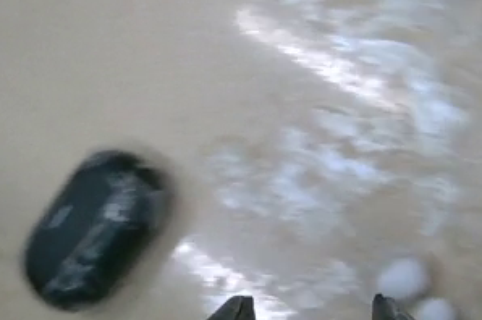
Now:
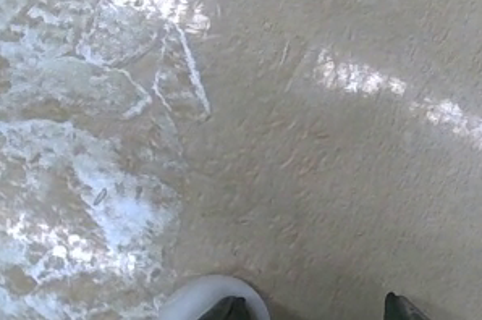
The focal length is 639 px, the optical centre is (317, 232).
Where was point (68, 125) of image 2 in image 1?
[409, 46]
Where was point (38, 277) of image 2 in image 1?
[362, 147]
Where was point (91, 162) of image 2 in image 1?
[419, 73]
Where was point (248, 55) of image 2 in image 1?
out of view
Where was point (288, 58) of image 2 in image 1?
out of view
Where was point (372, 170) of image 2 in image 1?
out of view
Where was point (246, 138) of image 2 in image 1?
out of view
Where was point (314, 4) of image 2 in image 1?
out of view
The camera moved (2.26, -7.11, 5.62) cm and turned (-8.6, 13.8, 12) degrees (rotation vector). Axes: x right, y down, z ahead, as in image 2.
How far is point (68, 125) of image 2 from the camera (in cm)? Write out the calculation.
Same point in image 1: (409, 46)
Lens distortion: small
Corrected for the turn = (409, 46) rotated by (8.6, -13.8, -12) degrees = (202, -64)
Disparity in y = -64 - 125 = -189 px
Pixels from centre = -64 - 232 = -296 px
Depth = (focal length * move down - pixels from centre * move ahead) / disparity = (639 * (-7.11) - (-296) * 5.62) / (-189) = (-4543.29 - (-1663.52)) / (-189) = -2879.77 / (-189) = 15.2 cm
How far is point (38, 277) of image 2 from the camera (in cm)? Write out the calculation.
Same point in image 1: (362, 147)
Lens distortion: small
Corrected for the turn = (362, 147) rotated by (8.6, -13.8, -12) degrees = (177, 53)
Disparity in y = 53 - 277 = -224 px
Pixels from centre = 53 - 232 = -179 px
Depth = (focal length * move down - pixels from centre * move ahead) / disparity = (639 * (-7.11) - (-179) * 5.62) / (-224) = (-4543.29 - (-1005.98)) / (-224) = -3537.31 / (-224) = 15.8 cm
